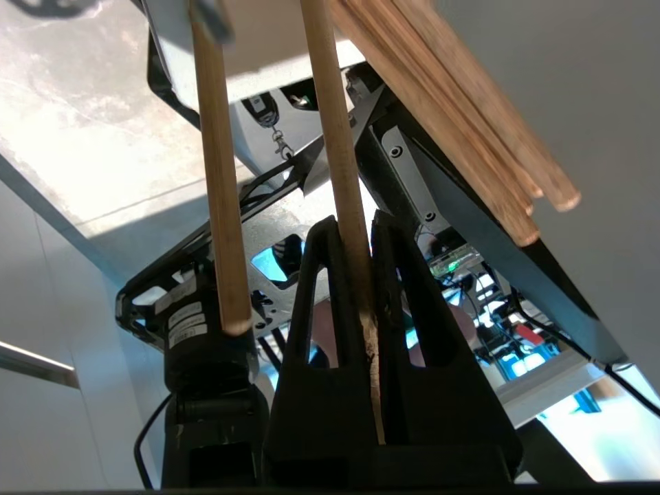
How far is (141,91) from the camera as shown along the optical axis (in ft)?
2.909

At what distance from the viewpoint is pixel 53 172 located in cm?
95.7

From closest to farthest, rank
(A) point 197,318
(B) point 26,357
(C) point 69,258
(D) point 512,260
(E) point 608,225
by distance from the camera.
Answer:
(E) point 608,225 < (D) point 512,260 < (A) point 197,318 < (B) point 26,357 < (C) point 69,258

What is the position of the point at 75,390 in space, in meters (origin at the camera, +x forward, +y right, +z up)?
(0.698, -0.408, -0.228)

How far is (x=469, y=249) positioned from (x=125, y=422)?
736mm

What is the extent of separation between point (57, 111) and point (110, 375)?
1.740 ft

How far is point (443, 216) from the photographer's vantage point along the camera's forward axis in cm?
45.3

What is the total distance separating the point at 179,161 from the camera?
112.4cm

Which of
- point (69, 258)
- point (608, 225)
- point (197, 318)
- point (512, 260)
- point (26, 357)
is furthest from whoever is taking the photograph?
point (69, 258)

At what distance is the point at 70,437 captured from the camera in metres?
0.608

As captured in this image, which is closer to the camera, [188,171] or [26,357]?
[26,357]

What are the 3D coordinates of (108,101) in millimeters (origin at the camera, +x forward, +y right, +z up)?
(872, -439, 287)

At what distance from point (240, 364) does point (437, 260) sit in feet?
0.825

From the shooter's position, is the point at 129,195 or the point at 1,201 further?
the point at 129,195

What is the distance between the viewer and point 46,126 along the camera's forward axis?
0.852 metres

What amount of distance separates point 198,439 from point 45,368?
39.9 centimetres

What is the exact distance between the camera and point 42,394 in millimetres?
585

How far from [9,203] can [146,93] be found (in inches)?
12.85

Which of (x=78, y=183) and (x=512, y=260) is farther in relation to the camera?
(x=78, y=183)

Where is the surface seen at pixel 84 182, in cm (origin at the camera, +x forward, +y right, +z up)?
(103.1, -57.7, 15.1)

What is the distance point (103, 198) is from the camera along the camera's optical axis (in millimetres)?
1109

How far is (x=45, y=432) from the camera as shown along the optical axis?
549 mm

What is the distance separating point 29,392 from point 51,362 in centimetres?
10.3
